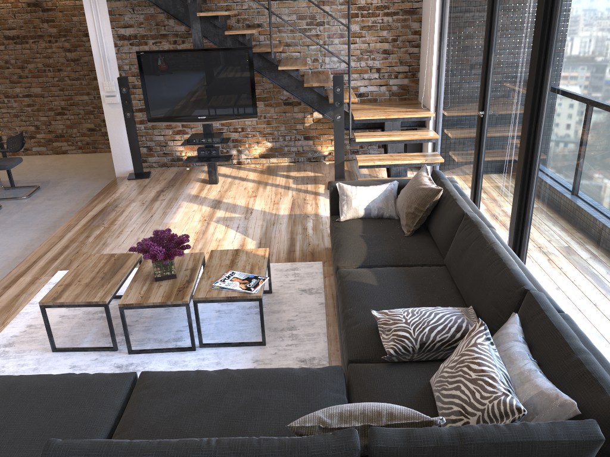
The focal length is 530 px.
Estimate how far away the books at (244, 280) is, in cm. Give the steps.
Edge pixels: (212, 288), (268, 277)
Physical size ≈ 34.3 cm
Size in the image = √((268 − 212)² + (288 − 277)²) = 57 px
Distance = focal length × physical size / size in the image = 530 × 34.3 / 57 = 318.9 cm
